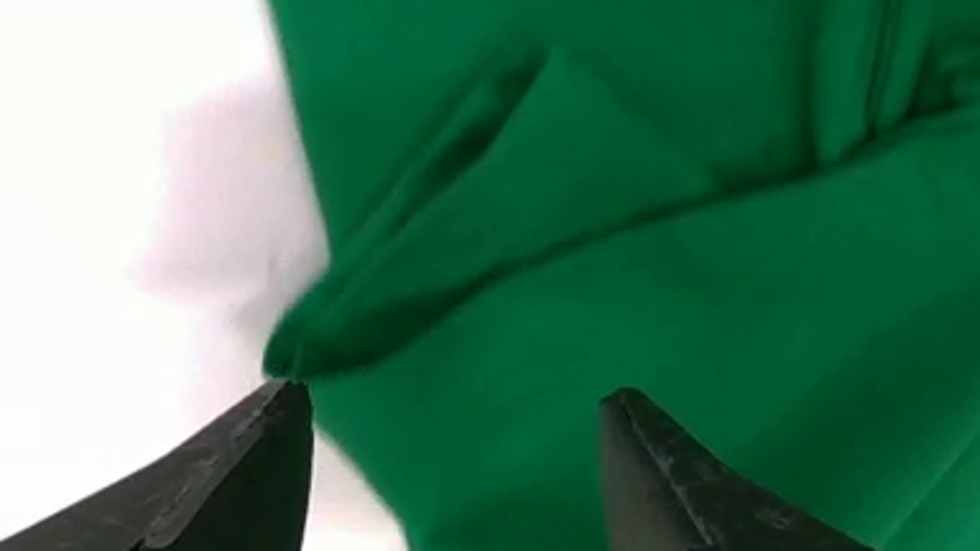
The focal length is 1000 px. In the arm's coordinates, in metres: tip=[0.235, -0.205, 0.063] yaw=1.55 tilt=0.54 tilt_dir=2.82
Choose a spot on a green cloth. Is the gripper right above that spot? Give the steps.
Green cloth: pixel (723, 29)
Spot straight below the gripper: (422, 294)
Error right in the picture: about 0.057 m
Error up in the picture: about 0.048 m
Picture right, in the arm's axes = (cos(yaw), sin(yaw)) = (cos(1.55), sin(1.55)) = (0.021, 1.000)
Picture up, in the arm's axes = (-sin(yaw), cos(yaw)) = (-1.000, 0.021)
Move = error right * picture right + error up * picture up = 0.057 * (0.021, 1.000) + 0.048 * (-1.000, 0.021) = (-0.047, 0.058) m
Target = tip + move = (0.235, -0.205) + (-0.047, 0.058) = (0.188, -0.147) m
Length of the move = sqrt((-0.047)^2 + 0.058^2) = 0.075 m
Lined up (within 0.02 m)? 0.075 >= 0.02, so no
